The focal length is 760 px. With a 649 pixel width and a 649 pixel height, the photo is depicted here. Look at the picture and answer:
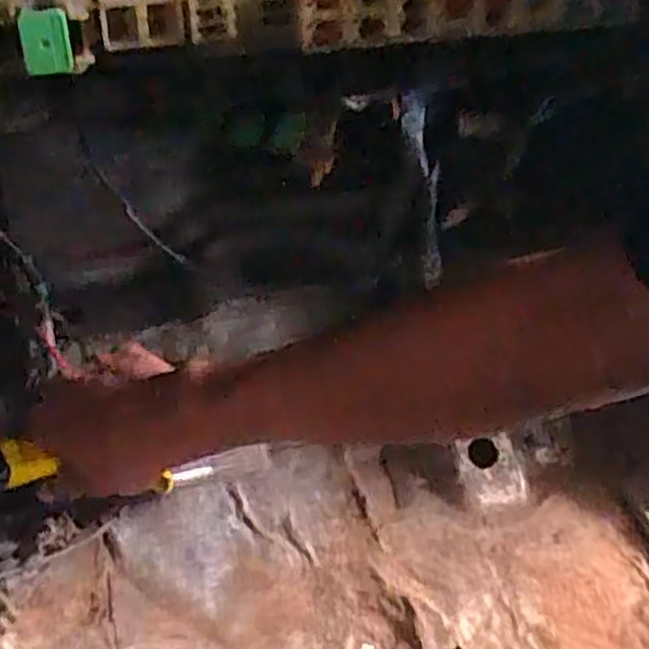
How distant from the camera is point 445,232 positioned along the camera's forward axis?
0.64 m

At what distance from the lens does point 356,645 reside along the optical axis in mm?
570

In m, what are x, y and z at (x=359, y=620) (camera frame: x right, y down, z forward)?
(0.024, 0.208, 0.581)

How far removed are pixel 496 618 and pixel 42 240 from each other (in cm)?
46.6

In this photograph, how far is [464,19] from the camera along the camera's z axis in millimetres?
276

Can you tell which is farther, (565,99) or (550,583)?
(550,583)

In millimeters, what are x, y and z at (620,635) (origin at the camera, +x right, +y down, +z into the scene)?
(207, 215, 582)

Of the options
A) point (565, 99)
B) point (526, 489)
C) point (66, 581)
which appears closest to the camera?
point (565, 99)

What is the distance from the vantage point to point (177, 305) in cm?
71.5

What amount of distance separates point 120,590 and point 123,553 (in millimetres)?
28

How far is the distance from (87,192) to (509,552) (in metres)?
0.45

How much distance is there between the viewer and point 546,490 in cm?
65.8

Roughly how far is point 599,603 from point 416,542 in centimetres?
13.6

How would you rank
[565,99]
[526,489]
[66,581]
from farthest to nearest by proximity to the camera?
[526,489] > [66,581] > [565,99]

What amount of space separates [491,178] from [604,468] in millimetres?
260

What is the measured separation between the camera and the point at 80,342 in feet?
2.07

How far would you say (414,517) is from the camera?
0.64 m

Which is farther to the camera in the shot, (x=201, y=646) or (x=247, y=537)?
(x=247, y=537)

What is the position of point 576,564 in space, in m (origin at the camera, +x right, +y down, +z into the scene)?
(0.191, 0.179, 0.621)

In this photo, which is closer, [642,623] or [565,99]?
[565,99]

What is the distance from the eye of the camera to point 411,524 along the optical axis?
2.098ft

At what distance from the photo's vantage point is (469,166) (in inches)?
23.26

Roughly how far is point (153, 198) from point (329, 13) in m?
0.42
